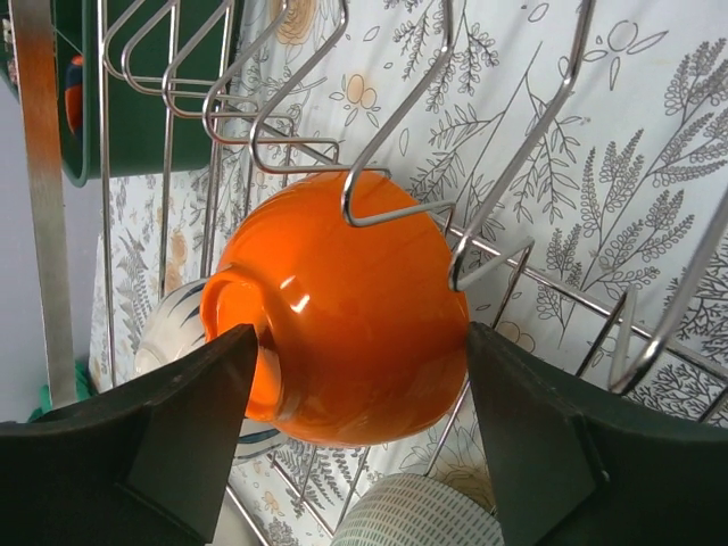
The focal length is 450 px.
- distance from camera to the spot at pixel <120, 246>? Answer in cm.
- Approx. 48.0 centimetres.
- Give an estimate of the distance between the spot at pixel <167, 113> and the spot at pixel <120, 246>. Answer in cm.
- Approx. 28.2 centimetres.
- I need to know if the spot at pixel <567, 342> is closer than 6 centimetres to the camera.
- No.
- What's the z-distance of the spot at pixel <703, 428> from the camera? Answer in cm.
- Approx. 6.8 centimetres.
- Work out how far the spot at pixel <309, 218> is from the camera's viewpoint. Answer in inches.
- Approx. 5.5 inches.
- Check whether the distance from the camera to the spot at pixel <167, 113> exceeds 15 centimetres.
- Yes.
